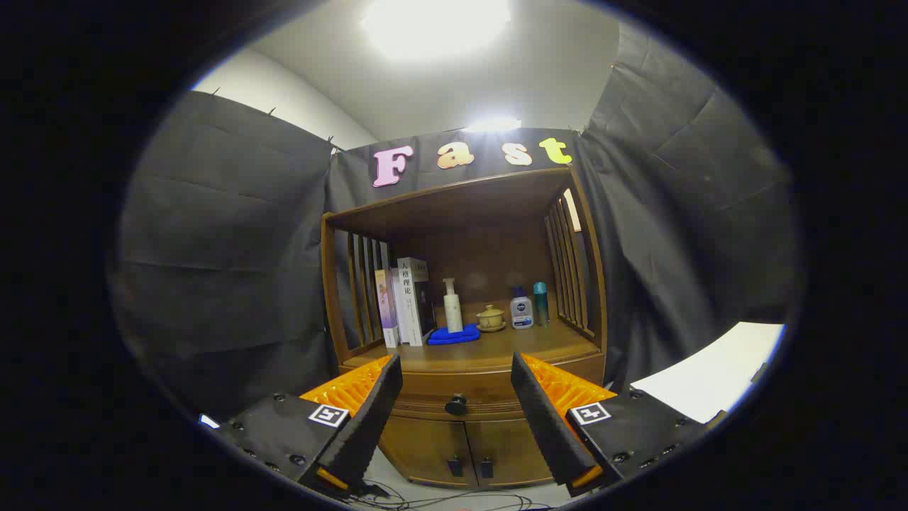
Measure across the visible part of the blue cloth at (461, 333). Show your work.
Actual span ≈ 13.3 cm
Edges: (429, 338), (479, 331)
Span in the image = √((479 − 429)² + (338 − 331)²) = 50 px
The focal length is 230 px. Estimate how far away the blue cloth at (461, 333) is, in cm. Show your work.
Depth = focal length × actual span ÷ span in the image = 230 × 13.3 ÷ 50 = 61.2 cm
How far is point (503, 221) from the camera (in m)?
0.71
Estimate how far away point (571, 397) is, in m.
0.08
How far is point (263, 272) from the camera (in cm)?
73.1
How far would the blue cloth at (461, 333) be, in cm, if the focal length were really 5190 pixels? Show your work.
Depth = focal length × actual span ÷ span in the image = 5190 × 13.3 ÷ 50 = 1380.5 cm
